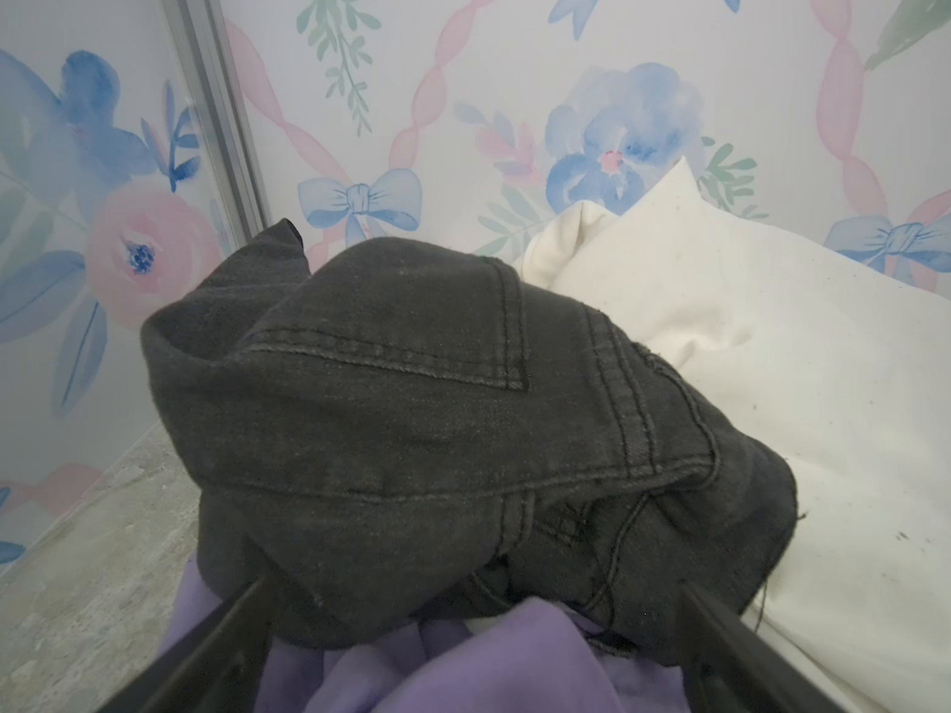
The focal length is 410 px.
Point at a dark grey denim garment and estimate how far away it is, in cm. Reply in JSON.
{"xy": [440, 450], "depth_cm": 13.8}
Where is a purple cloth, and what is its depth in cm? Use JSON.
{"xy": [522, 672], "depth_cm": 10.4}
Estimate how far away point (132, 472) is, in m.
0.271
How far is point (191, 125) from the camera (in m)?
0.397
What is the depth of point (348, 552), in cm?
12.2
